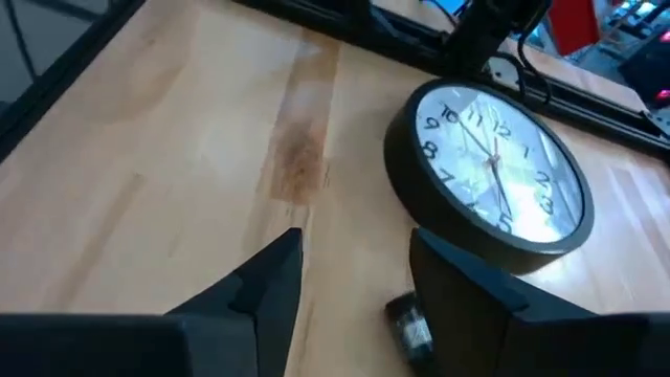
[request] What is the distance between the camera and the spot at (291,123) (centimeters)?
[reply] 30.4 cm
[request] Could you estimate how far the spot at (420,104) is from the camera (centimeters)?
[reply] 32.8 cm
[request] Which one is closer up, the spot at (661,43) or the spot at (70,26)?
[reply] The spot at (70,26)
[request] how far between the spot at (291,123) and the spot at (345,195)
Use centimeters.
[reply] 8.4 cm
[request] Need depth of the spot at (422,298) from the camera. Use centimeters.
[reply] 9.5 cm
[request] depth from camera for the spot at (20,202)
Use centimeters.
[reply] 20.0 cm
